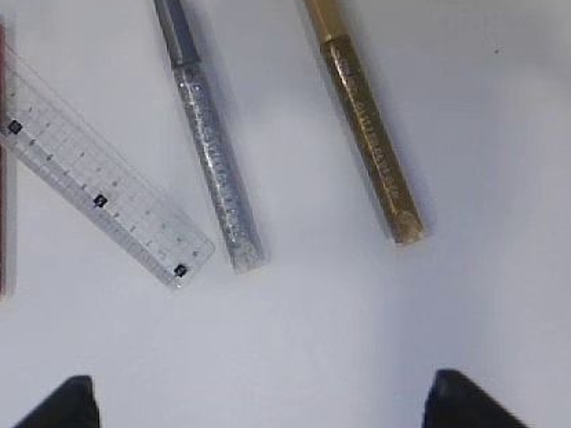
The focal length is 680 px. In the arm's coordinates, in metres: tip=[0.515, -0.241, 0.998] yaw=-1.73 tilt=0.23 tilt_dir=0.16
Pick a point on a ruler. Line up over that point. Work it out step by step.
Ruler: at (42, 130)
Where the gripper would land: (280, 215)
Offset right in the image ≈ -0.111 m
Offset up in the image ≈ 0.039 m
Image right, in the arm's axes = (cos(yaw), sin(yaw)) = (cos(-1.73), sin(-1.73)) = (-0.159, -0.987)
Image up, in the arm's axes = (-sin(yaw), cos(yaw)) = (0.987, -0.159)
Move = offset right · image right + offset up · image up = -0.111 · (-0.159, -0.987) + 0.039 · (0.987, -0.159) = (0.056, 0.103) m
New position = tip + move = (0.515, -0.241) + (0.056, 0.103) = (0.571, -0.138) m
Length of the move = √(0.056² + 0.103²) = 0.117 m
Lined up before moving (within 0.02 m)? 0.117 ≥ 0.02, so no
